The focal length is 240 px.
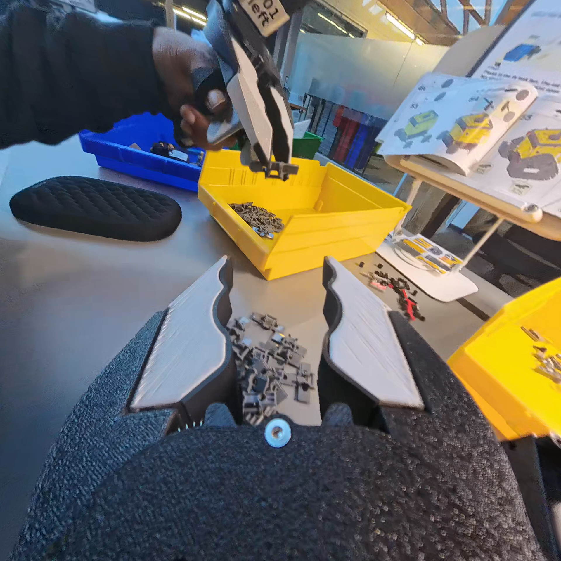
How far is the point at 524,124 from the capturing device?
0.327 metres

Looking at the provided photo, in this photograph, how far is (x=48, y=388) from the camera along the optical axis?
163 millimetres

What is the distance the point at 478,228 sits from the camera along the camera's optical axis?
3220mm

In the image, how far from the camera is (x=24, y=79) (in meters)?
0.196

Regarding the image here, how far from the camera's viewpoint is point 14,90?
198 mm

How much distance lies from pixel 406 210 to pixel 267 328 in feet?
1.083

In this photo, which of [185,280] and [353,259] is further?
[353,259]

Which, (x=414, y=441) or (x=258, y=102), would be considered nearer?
(x=414, y=441)

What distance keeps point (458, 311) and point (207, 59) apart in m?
0.464

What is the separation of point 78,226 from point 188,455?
1.130 feet

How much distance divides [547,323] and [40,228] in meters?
0.725

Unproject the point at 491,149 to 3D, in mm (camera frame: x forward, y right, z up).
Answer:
(344, 308, 191)

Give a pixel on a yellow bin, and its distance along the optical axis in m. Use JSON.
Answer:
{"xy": [334, 233], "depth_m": 0.317}

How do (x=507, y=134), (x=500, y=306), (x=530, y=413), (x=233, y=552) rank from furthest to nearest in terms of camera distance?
1. (x=500, y=306)
2. (x=507, y=134)
3. (x=530, y=413)
4. (x=233, y=552)

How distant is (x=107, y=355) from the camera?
0.191 m

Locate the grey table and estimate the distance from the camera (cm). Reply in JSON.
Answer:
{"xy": [76, 288], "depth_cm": 22.9}

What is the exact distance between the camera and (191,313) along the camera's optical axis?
0.090 m

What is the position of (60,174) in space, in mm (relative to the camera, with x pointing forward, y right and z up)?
(379, -355, 171)

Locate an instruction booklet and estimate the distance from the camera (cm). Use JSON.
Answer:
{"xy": [485, 136], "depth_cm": 33.7}

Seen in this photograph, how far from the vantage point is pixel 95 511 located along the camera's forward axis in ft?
0.135

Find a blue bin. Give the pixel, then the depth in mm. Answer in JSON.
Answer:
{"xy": [136, 152], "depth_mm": 401}
